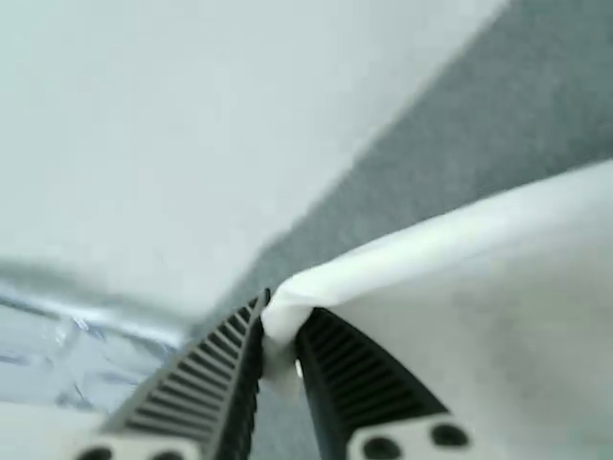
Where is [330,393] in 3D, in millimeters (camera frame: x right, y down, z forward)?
(5, 30, 79)

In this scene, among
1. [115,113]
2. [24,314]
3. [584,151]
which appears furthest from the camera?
[24,314]

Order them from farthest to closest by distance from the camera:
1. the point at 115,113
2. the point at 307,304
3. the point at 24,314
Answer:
the point at 24,314 → the point at 115,113 → the point at 307,304

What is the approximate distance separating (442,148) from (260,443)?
9.49 inches

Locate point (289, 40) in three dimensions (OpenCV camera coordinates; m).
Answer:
(-0.009, -0.120, 0.274)

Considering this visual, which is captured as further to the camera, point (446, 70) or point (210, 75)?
point (446, 70)

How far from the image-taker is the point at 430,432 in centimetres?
6.4

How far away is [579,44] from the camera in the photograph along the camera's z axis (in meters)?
0.258

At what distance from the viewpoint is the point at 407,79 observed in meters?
0.320

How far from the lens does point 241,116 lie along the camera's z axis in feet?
0.973

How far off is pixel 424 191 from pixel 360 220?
0.052 metres

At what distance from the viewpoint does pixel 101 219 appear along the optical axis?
1.030 ft

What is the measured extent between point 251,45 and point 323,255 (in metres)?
0.155

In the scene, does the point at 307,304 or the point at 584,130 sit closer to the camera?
the point at 307,304

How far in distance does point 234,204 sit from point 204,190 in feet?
0.090

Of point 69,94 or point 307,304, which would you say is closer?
point 307,304

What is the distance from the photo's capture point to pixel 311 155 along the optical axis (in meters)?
0.335

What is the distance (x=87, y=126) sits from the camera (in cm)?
26.9

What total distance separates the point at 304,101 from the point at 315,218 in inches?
3.73

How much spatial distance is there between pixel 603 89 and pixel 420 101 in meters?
0.118

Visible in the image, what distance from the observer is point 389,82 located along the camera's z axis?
31.6cm

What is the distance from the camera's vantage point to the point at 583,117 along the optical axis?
0.241 m

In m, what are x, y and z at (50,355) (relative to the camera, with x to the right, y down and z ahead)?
(-0.186, 0.091, 0.317)
